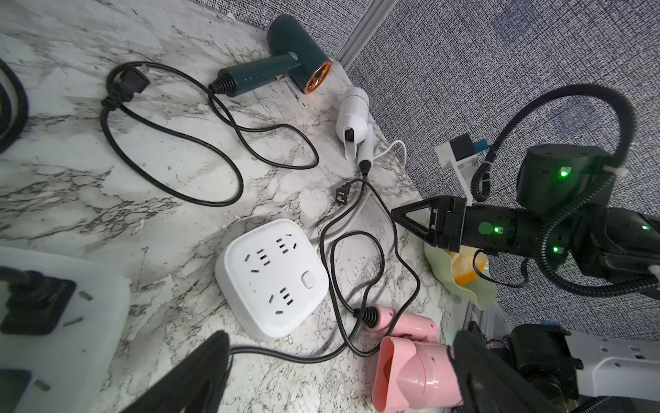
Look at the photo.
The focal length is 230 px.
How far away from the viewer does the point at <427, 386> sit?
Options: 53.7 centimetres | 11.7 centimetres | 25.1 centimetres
25.1 centimetres
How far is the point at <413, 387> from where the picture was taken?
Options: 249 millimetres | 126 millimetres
249 millimetres
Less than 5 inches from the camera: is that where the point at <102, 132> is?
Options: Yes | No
No
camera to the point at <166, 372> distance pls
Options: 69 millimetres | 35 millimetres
69 millimetres
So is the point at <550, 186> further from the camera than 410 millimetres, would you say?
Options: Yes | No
No
